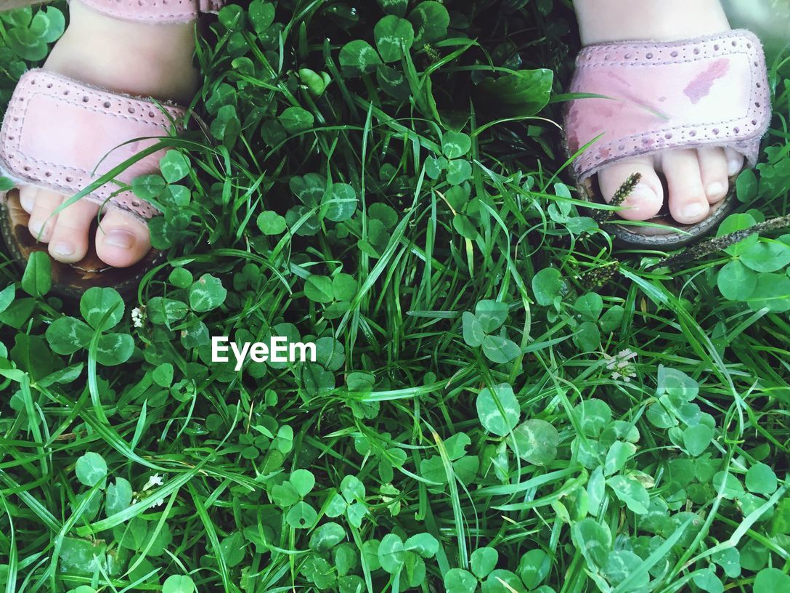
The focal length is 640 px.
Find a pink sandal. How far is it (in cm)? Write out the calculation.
Position in the image: (667, 113)
Opposite edges: (574, 166), (764, 59)
Apparent size = √((764 - 574)² + (166 - 59)²) = 218 px
Actual size ≈ 7.2 cm
Distance from the camera = focal length × actual size / apparent size = 640 × 7.2 / 218 = 21.1 cm
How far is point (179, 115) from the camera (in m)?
0.22
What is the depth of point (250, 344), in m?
0.20
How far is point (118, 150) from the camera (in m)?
0.21
